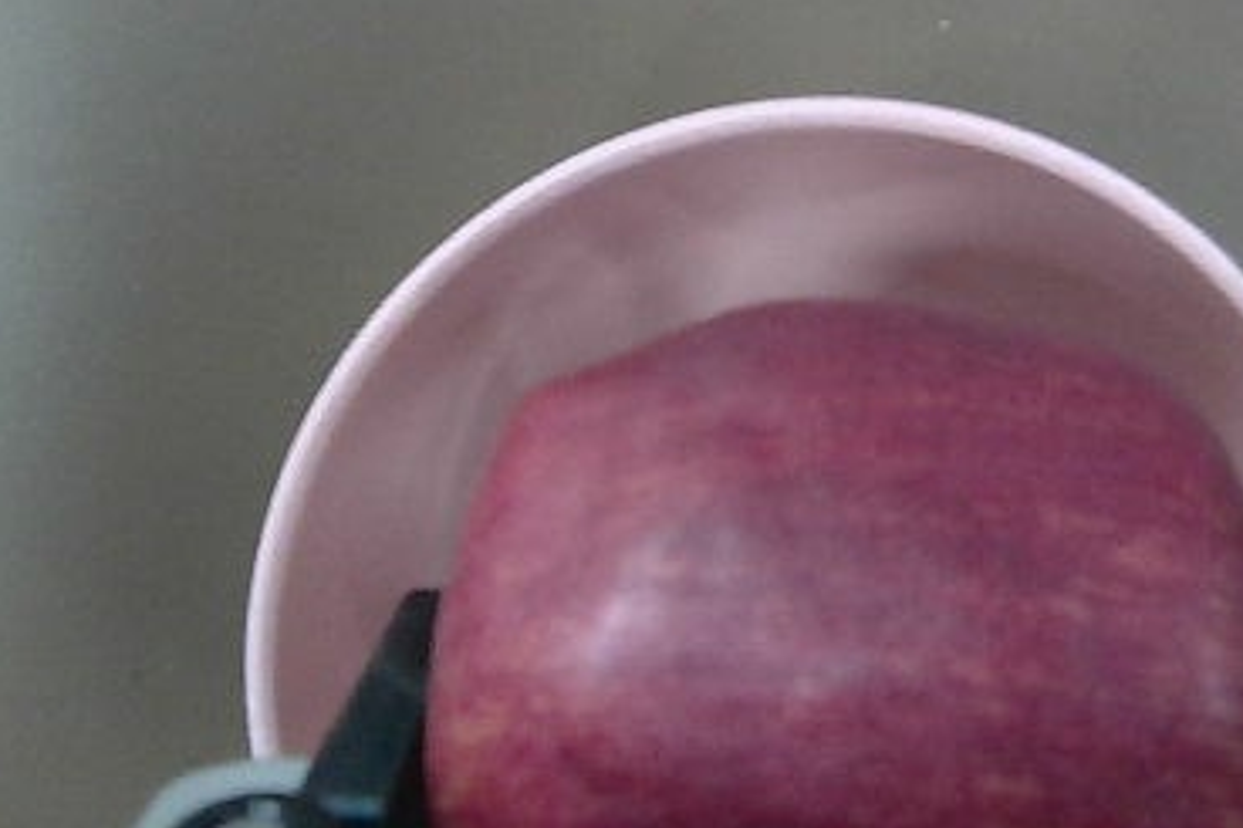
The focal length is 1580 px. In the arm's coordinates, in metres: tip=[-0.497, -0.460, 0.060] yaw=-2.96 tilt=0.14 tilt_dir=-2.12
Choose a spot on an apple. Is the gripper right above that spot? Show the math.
Apple: at (863, 748)
Where the gripper would land: (827, 668)
Offset right in the picture ≈ -0.004 m
Offset up in the picture ≈ 0.012 m (measured parallel to the ground, though from here the point appears below the landing spot)
Picture right, in the arm's axes = (cos(yaw), sin(yaw)) = (cos(-2.96), sin(-2.96)) = (-0.984, -0.181)
Picture up, in the arm's axes = (-sin(yaw), cos(yaw)) = (0.181, -0.984)
Move = offset right × picture right + offset up × picture up = -0.004 × (-0.984, -0.181) + 0.012 × (0.181, -0.984) = (0.006, -0.011) m
Goal = tip + move = (-0.497, -0.460) + (0.006, -0.011) = (-0.491, -0.471) m
Distance to move = √(0.006² + (-0.011)²) = 0.013 m
Lined up (within 0.02 m)? 0.013 < 0.02, so yes
